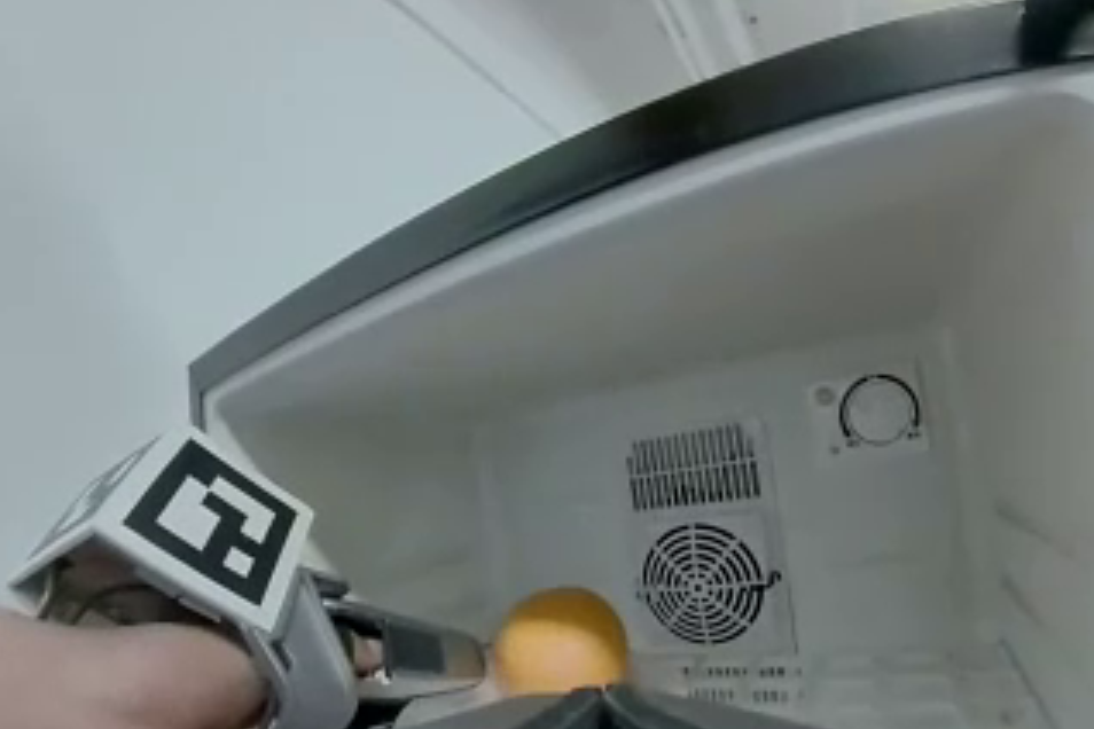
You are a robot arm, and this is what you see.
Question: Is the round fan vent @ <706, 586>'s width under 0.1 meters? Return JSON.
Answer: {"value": true}

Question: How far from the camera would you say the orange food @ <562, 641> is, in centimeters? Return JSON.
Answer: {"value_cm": 24.6}

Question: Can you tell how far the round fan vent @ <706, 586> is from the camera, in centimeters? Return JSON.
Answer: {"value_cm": 31.4}

